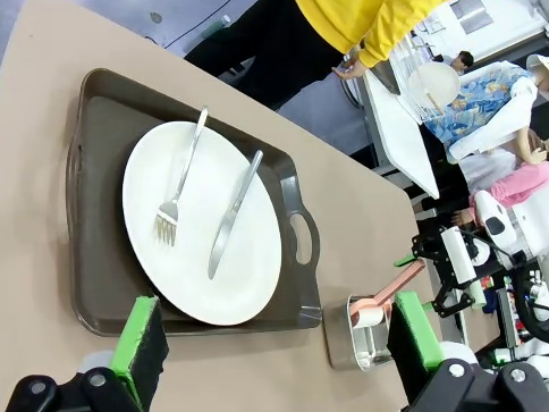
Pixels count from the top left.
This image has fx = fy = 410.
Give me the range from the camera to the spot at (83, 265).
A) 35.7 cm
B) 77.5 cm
A
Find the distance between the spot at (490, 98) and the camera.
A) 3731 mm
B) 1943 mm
B
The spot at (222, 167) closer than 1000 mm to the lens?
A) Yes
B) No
A
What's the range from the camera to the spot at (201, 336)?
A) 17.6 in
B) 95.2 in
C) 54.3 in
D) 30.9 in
A
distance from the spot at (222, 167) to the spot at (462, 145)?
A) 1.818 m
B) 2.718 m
A
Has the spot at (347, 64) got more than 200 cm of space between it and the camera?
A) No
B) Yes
A
